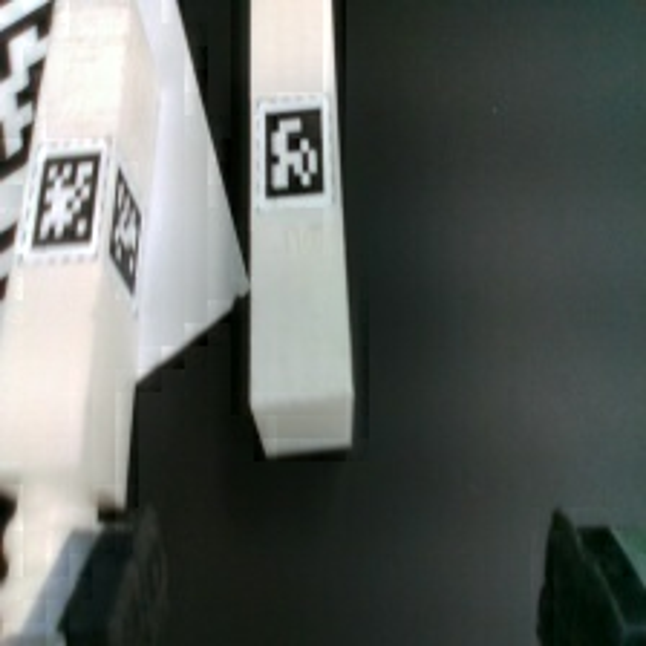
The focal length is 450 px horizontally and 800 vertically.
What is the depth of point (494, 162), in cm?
18.8
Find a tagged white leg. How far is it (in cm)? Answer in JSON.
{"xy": [304, 260], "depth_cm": 14.6}
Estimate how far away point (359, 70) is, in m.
0.20
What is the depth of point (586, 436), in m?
0.16
